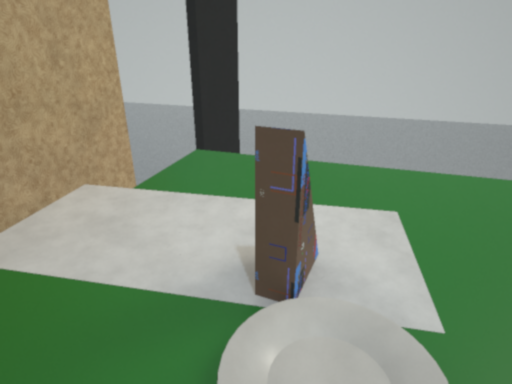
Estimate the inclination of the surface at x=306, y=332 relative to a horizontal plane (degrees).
25°
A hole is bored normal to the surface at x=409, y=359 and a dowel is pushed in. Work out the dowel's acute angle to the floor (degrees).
74°
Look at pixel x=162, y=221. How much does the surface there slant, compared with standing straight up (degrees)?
90°
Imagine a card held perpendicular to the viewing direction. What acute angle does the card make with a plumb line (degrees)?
24°
